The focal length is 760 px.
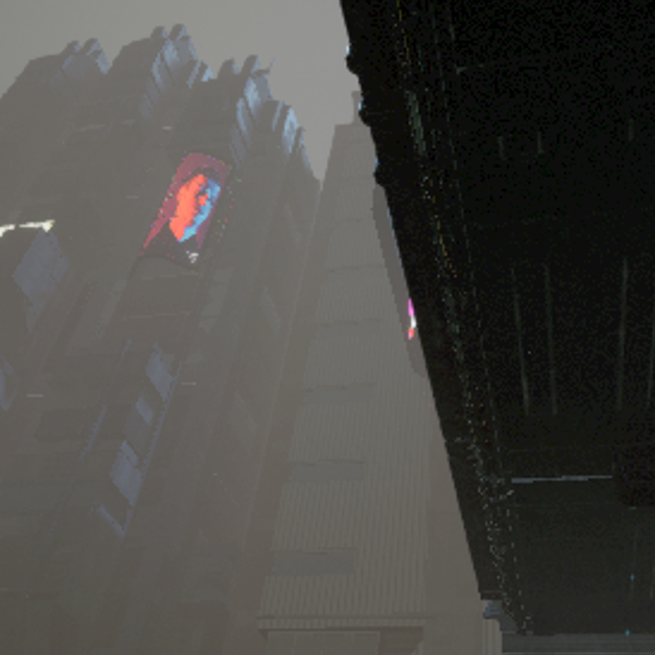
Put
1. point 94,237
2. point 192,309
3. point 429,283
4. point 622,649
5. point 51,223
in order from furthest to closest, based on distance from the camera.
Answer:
1. point 94,237
2. point 51,223
3. point 192,309
4. point 622,649
5. point 429,283

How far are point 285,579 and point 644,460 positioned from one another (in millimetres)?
34666

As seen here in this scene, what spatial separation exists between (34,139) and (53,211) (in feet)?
56.4

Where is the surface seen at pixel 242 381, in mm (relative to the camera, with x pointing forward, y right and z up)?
(58897, -6266, -4153)

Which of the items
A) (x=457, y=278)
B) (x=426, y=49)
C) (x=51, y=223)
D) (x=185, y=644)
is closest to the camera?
(x=426, y=49)

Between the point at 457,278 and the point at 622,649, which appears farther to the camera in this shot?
the point at 622,649

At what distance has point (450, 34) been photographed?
6742mm

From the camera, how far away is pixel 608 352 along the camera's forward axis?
30.3 feet

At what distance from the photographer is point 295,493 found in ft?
150

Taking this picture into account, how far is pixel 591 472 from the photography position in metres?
11.1

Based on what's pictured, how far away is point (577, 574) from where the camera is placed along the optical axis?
13.4 m

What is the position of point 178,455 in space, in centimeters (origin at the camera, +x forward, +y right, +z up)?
(5034, -950, -834)

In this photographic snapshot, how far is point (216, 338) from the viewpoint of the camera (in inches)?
2263

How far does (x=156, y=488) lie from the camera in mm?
48940

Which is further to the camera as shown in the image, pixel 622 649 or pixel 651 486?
pixel 622 649

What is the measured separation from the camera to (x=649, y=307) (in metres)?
8.62

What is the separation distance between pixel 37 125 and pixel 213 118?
2260cm

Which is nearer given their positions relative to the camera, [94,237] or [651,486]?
[651,486]

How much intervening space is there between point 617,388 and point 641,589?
593 cm

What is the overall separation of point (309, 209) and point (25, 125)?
30397 mm

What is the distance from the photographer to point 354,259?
59859 mm

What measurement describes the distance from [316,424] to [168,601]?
13706mm

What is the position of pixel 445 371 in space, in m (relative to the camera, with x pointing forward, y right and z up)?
(11.06, 1.76, -0.65)
